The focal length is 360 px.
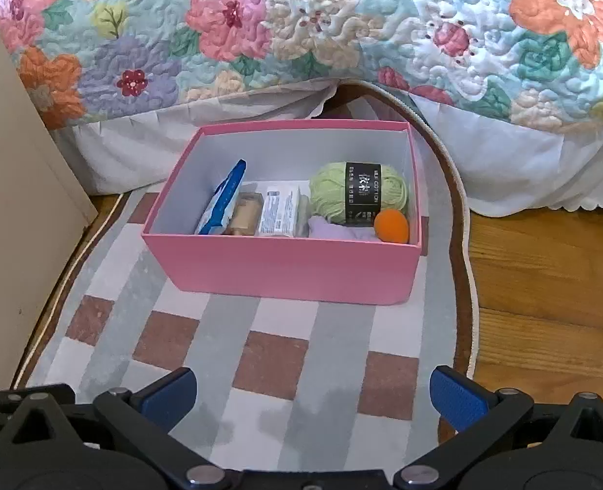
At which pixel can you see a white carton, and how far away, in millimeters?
(279, 208), 428 millimeters

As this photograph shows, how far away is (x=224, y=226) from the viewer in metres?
0.437

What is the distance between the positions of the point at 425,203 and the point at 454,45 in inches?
8.80

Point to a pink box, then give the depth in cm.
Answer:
[281,268], 36.3 cm

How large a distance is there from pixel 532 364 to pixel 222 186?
46.4 centimetres

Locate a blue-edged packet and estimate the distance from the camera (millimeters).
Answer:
(221, 201), 442 millimeters

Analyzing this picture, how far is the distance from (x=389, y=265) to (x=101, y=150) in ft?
1.627

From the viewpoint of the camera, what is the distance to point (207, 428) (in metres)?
0.326

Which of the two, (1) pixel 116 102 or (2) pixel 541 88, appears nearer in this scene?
(2) pixel 541 88

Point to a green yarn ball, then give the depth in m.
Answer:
[358, 190], 0.419 m

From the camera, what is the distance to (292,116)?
22.58 inches

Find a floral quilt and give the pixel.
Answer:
(365,24)

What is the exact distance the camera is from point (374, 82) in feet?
1.459

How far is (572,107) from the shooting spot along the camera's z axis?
29.3 centimetres

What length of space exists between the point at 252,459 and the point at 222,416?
0.054 metres

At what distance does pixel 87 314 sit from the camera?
431 millimetres

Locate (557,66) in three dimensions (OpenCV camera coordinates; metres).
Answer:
(0.256, -0.193, 0.269)

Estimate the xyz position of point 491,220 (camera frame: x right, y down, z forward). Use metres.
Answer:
(0.269, -0.040, 0.467)

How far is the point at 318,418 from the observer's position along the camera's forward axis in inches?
12.78

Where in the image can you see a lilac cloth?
(335,232)

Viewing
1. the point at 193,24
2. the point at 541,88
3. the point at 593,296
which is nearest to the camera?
the point at 541,88

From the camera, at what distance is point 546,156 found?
1.176ft

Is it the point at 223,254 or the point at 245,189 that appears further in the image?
the point at 245,189
